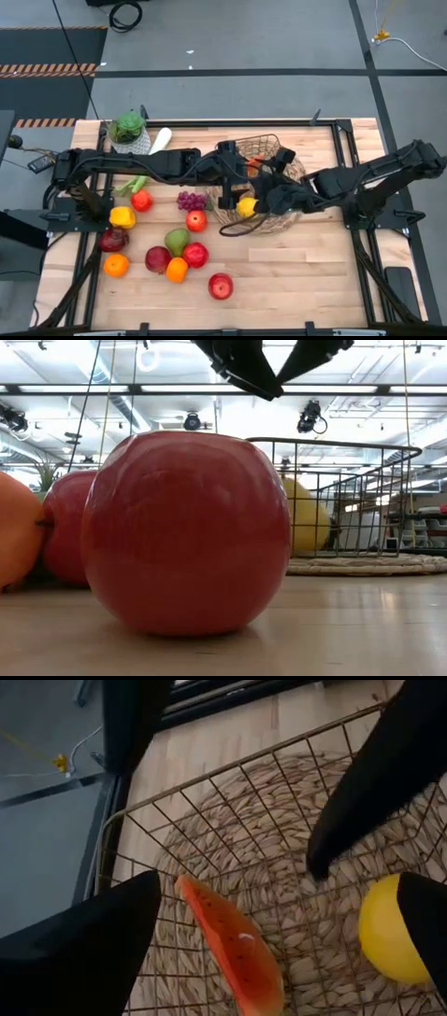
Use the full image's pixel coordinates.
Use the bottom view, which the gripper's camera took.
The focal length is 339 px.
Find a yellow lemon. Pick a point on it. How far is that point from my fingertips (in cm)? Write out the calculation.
Where the fingertips would meet: pixel (287, 890), depth: about 11.0 cm
Yellow lemon: pixel (388, 935), depth: about 23.1 cm
Forward = object depth - fingertip depth = 23.1 - 11.0 = 12.1 cm
Right of the fingertips: about 8.1 cm
Down from the fingertips: about 5.2 cm
Total distance = sqrt(forward^2 + right^2 + down^2) = sqrt(12.1^2 + 8.1^2 + 5.2^2) = 15.5 cm
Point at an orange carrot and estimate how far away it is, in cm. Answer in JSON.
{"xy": [233, 952], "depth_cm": 27.3}
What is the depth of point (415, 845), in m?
0.32
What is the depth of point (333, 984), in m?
0.29
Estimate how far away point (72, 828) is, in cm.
201.0
